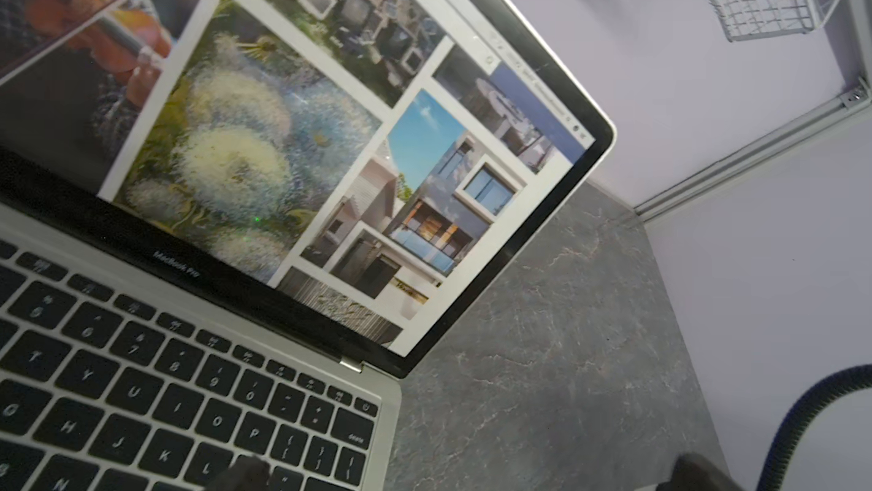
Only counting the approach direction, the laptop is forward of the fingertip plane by 5.4 inches.
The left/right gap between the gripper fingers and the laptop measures 4.3 inches to the left.
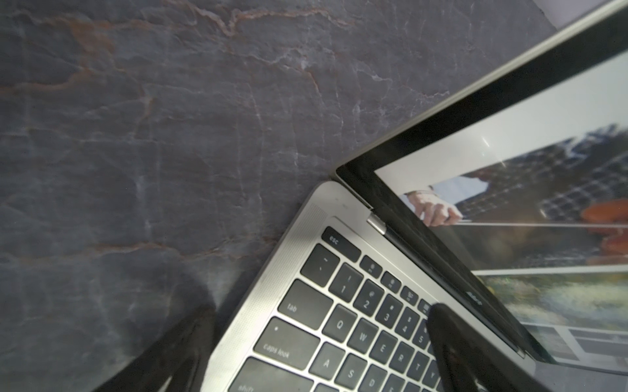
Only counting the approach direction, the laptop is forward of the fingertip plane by 0.9 inches.
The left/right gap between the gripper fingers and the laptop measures 2.8 inches to the right.
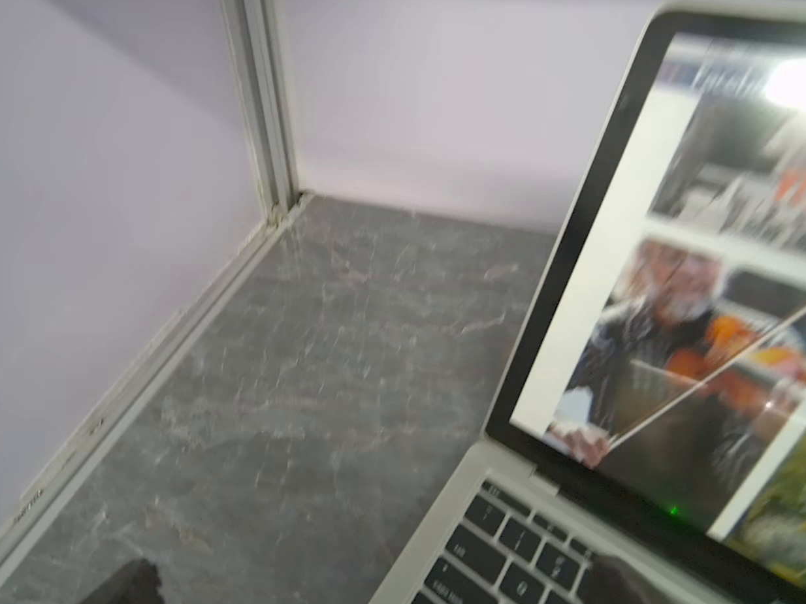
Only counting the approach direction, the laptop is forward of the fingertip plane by 3.7 inches.
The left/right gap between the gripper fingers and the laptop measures 6.4 inches to the right.
